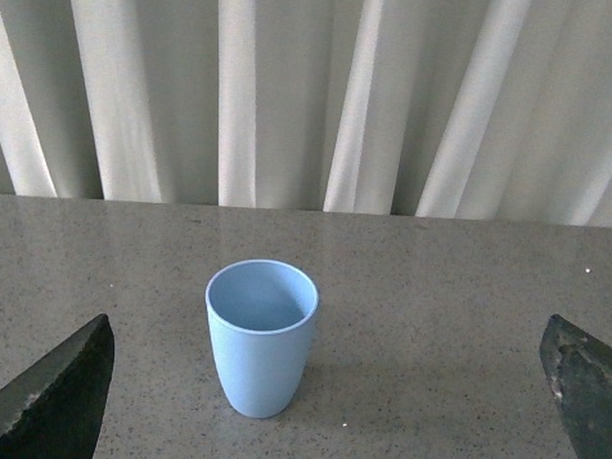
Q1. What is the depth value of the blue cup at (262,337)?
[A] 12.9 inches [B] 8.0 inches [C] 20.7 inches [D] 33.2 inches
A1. [A] 12.9 inches

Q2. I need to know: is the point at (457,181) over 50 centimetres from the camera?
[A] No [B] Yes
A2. [B] Yes

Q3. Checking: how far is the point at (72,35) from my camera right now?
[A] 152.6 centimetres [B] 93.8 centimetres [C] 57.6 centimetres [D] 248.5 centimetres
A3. [C] 57.6 centimetres

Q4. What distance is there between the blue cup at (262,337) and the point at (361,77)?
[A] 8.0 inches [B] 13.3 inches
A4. [B] 13.3 inches

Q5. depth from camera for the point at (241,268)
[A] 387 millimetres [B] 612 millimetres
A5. [A] 387 millimetres

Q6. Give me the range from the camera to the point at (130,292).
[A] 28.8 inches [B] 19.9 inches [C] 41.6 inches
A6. [B] 19.9 inches

